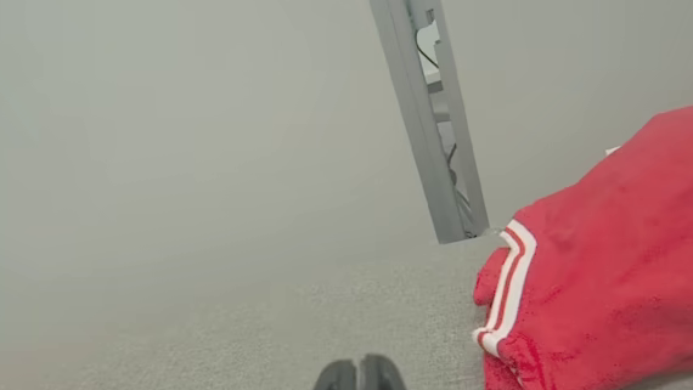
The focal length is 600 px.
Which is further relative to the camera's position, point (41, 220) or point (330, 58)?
point (41, 220)

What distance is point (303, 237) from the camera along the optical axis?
80.2 cm

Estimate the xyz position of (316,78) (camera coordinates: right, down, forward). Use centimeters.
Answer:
(-3.4, -13.0, 73.3)

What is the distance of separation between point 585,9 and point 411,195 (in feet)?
0.888

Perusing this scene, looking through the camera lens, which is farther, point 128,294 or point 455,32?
point 128,294

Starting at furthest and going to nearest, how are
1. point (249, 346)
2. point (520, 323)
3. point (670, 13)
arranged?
point (670, 13), point (249, 346), point (520, 323)

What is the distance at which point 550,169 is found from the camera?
73.9cm

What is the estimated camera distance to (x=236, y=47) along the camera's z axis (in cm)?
73.4

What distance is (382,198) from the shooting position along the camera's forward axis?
30.32 inches

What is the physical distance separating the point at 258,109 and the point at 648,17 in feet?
1.429

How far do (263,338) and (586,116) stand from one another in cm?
48.6

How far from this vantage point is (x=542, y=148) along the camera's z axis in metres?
0.732

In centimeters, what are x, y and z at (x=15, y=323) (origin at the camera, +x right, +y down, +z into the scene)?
(-52.6, 20.1, 92.8)

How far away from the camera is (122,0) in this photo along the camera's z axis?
732mm

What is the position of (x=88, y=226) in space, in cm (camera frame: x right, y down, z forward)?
(-36.0, 4.5, 84.4)

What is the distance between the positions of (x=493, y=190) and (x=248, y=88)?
0.319m

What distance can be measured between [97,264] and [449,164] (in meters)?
0.514

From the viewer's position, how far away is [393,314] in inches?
14.70

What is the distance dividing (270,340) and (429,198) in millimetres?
411

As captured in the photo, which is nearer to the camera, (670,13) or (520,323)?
(520,323)

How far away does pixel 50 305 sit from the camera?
90.3cm

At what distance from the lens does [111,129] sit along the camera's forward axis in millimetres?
790

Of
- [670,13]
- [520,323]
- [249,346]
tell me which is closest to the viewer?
[520,323]
